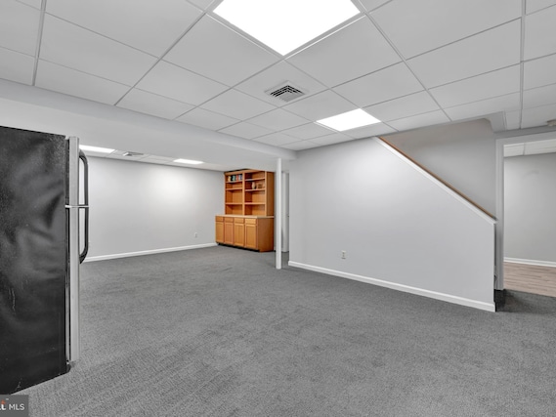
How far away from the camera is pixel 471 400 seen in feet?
5.47

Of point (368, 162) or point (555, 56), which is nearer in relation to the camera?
point (555, 56)

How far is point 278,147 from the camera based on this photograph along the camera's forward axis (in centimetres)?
504

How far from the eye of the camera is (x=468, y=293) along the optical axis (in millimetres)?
3381

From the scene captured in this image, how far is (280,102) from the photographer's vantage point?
9.27 feet

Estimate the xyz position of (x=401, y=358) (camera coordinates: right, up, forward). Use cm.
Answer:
(100, -122, 212)

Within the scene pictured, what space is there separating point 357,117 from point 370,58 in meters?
1.35

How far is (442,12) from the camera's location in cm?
156

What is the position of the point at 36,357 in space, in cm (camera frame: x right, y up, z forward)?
(-166, -103, 175)

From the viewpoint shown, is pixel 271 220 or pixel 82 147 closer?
pixel 82 147

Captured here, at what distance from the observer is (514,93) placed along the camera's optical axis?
8.61ft

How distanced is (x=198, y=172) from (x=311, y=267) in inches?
188

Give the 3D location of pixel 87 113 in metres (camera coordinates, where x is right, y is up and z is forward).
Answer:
(-2.07, 1.03, 2.77)

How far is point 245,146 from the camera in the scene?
4.40m

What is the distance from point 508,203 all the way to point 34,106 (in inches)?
323

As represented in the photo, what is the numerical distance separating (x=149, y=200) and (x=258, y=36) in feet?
20.3

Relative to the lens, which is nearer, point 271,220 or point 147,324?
point 147,324

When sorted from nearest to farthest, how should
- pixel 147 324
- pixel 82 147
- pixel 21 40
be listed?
pixel 21 40 → pixel 147 324 → pixel 82 147

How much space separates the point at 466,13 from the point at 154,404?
3.03m

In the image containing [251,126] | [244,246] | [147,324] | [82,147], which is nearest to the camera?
[147,324]

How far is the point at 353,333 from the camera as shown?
2.53 metres

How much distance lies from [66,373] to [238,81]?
2.71 metres

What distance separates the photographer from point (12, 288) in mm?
1660
